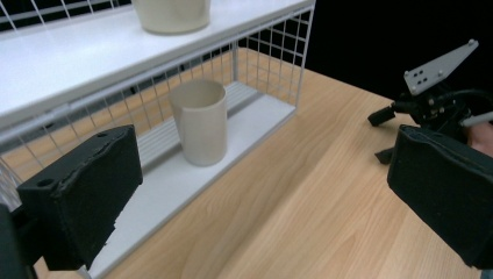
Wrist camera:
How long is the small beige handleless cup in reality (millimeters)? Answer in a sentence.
The physical length of the small beige handleless cup comes to roughly 117 millimetres.
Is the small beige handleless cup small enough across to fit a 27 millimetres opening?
no
